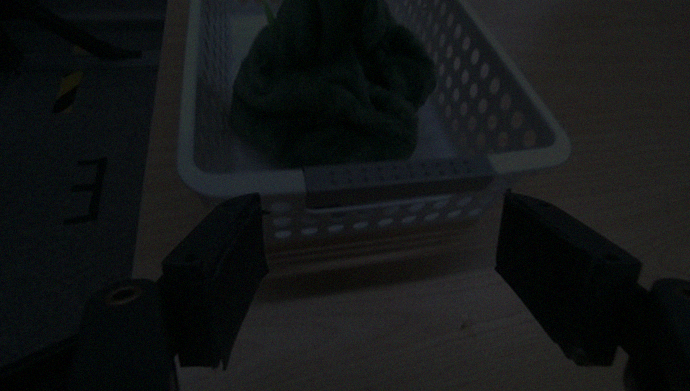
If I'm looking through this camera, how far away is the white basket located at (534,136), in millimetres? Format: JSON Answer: {"value_mm": 179}
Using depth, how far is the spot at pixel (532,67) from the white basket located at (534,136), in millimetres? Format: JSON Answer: {"value_mm": 196}
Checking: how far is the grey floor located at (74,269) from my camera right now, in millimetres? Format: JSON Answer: {"value_mm": 773}
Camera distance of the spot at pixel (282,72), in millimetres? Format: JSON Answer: {"value_mm": 190}
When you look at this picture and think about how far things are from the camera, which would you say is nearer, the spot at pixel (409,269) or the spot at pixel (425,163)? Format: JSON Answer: {"value": "spot at pixel (425,163)"}
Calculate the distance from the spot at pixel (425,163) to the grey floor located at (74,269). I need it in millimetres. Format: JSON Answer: {"value_mm": 908}
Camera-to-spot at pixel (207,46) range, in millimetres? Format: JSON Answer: {"value_mm": 201}
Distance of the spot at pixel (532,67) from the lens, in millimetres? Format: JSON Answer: {"value_mm": 332}
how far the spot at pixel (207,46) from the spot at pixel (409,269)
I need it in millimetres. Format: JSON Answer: {"value_mm": 172}
